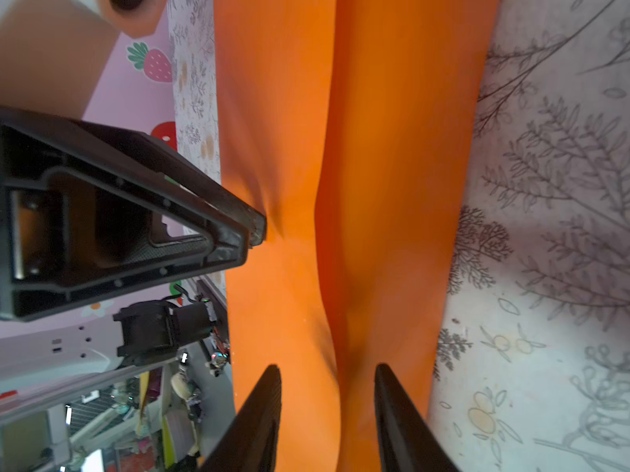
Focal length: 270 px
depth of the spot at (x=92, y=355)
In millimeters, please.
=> I'd say 369 millimeters.
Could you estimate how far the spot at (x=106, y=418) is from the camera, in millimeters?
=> Roughly 1114 millimeters.
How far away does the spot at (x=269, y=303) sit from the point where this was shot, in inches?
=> Around 5.8 inches.
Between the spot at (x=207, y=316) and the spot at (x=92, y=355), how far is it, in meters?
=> Somewhere around 0.157 meters.
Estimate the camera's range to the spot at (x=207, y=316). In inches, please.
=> Around 19.2 inches.
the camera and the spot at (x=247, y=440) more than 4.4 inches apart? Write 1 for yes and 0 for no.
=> 0
